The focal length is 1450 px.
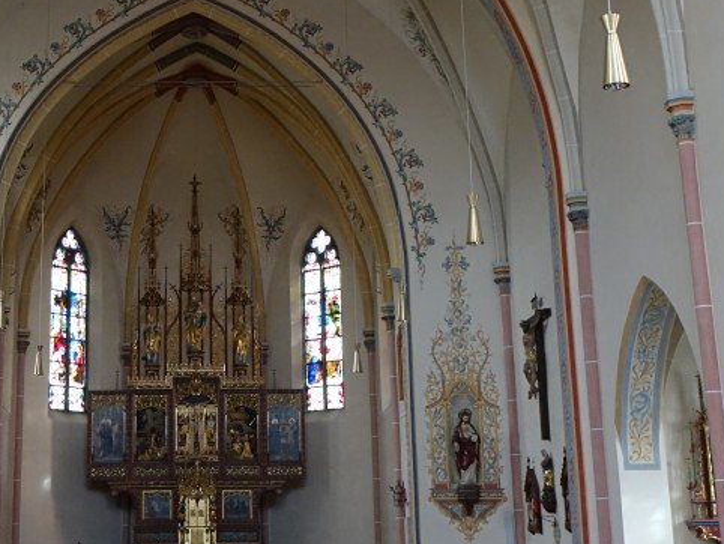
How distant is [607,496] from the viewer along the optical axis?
822 inches

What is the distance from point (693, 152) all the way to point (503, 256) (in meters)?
9.80

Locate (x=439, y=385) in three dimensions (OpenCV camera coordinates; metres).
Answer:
(1.39, 2.07, 27.10)

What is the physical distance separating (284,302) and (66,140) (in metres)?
7.30

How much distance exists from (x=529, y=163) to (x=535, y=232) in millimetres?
1258

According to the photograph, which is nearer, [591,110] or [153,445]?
[591,110]

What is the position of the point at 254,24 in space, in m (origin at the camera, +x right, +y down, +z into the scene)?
(-2.05, -4.72, 27.40)

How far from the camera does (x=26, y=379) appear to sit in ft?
109

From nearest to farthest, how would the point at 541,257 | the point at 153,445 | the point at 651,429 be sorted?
the point at 651,429
the point at 541,257
the point at 153,445

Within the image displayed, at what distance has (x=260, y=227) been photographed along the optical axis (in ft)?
117

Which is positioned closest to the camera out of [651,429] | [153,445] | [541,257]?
[651,429]

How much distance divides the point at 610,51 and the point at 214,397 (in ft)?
75.3

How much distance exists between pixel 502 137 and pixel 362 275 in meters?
7.67

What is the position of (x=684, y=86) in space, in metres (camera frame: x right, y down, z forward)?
(3.70, -2.15, 17.05)

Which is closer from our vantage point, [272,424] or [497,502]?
[497,502]

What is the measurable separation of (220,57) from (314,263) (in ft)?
21.9

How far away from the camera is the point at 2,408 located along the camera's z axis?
3055 cm

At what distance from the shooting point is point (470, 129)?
2668cm

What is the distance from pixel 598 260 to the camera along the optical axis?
21.2 m

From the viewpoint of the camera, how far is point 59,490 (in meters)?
33.6

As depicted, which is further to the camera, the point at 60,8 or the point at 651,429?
the point at 60,8

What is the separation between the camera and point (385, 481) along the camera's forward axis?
32307mm

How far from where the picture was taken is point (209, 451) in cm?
3340
